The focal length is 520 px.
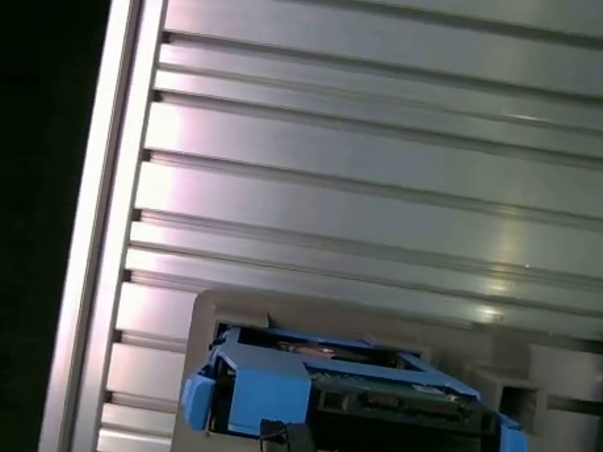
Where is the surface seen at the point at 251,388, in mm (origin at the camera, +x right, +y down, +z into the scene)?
(-17, 56, 176)

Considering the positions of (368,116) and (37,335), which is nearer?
(368,116)

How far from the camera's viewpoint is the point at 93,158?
0.330 metres

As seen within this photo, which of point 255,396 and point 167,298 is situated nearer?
point 255,396

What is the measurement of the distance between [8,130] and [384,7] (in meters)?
1.030

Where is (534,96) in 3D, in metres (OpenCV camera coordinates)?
(0.153, -0.085, 0.359)

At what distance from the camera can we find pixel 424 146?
350mm

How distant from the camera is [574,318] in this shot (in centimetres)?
35.3

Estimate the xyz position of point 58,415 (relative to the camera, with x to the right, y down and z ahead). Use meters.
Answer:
(-0.156, 0.122, 0.318)

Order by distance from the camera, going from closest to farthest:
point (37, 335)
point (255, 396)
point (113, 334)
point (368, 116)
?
1. point (255, 396)
2. point (113, 334)
3. point (368, 116)
4. point (37, 335)

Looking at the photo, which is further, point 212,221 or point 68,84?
point 68,84

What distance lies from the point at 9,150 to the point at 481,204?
1079 millimetres

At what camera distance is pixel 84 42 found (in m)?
1.126

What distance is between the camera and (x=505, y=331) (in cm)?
34.8

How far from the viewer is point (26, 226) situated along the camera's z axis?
42.95 inches

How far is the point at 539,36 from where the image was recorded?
362mm

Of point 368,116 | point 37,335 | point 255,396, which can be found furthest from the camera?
point 37,335

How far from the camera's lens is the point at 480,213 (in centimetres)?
35.1

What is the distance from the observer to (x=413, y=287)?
34.5cm

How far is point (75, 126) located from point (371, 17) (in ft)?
3.078

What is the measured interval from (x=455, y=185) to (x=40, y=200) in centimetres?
100.6

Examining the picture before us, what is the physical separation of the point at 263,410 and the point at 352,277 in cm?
17.5

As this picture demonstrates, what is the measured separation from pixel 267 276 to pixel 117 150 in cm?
13.1
